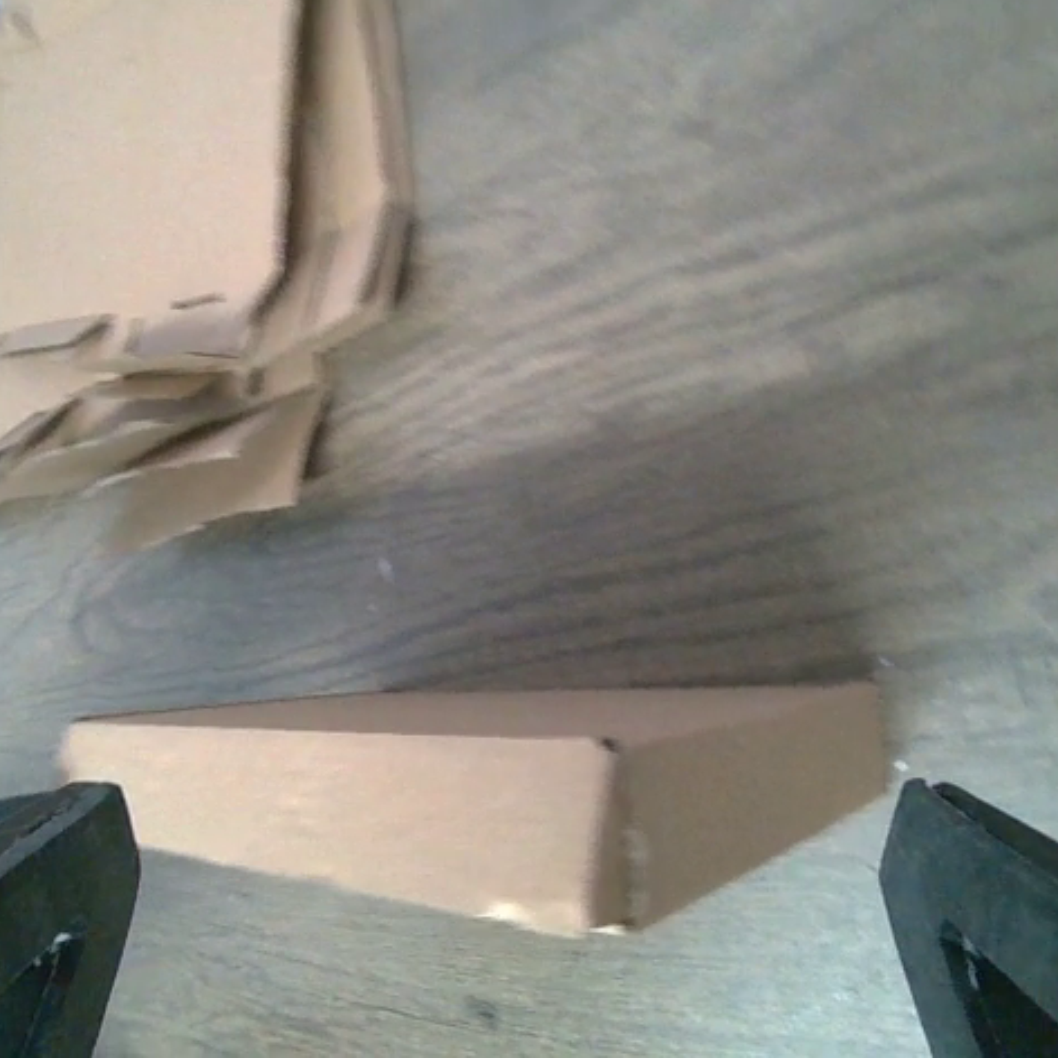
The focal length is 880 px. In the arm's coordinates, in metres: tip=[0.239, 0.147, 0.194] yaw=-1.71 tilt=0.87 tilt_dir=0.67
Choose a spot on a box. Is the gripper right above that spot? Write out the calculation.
Box: pixel (561, 812)
Spot straight below the gripper: (951, 712)
Gap right in the picture: about -0.026 m
Gap up in the picture: about -0.008 m
Picture right, in the arm's axes = (cos(yaw), sin(yaw)) = (cos(-1.71), sin(-1.71)) = (-0.139, -0.990)
Picture up, in the arm's axes = (-sin(yaw), cos(yaw)) = (0.990, -0.139)
Move = gap right * picture right + gap up * picture up = -0.026 * (-0.139, -0.990) + (-0.008) * (0.990, -0.139) = (-0.004, 0.027) m
Target = tip + move = (0.239, 0.147) + (-0.004, 0.027) = (0.235, 0.174) m
Distance to move = sqrt((-0.004)^2 + 0.027^2) = 0.027 m
Lined up (within 0.02 m)? 0.027 >= 0.02, so no
